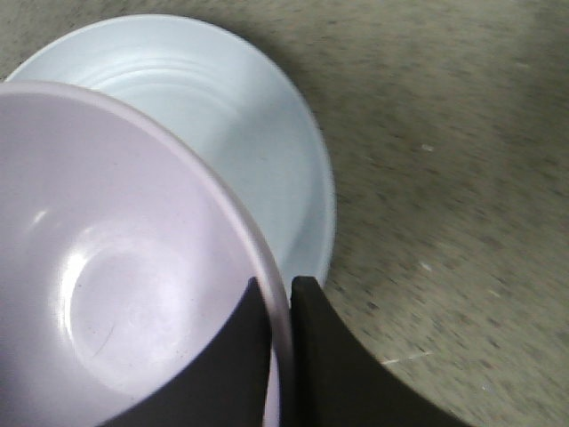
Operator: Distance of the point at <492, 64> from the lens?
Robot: 24.8 centimetres
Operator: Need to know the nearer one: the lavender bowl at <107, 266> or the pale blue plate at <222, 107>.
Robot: the lavender bowl
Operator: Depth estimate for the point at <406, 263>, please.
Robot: 23.4 centimetres
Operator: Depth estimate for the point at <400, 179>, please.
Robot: 24.3 centimetres
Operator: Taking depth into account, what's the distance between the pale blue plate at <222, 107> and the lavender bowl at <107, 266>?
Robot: 12.5 centimetres
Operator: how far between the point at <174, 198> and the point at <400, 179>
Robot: 14.6 centimetres
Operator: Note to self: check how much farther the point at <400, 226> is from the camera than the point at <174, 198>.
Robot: 10.2 centimetres
